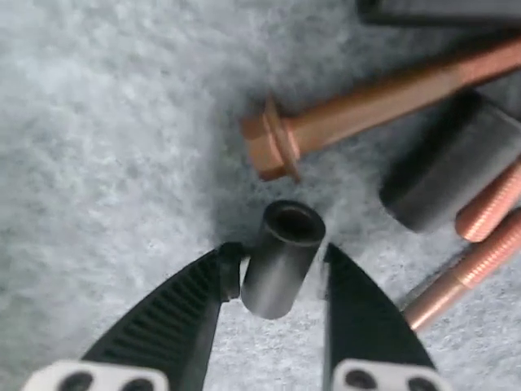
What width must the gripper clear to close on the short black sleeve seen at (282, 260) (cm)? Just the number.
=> 1.7
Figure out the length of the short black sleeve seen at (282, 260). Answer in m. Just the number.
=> 0.038
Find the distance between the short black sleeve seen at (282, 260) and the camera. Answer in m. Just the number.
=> 0.100
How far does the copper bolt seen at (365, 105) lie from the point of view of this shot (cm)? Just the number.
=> 8.0
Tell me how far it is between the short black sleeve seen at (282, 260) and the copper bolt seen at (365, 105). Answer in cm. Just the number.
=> 4.6
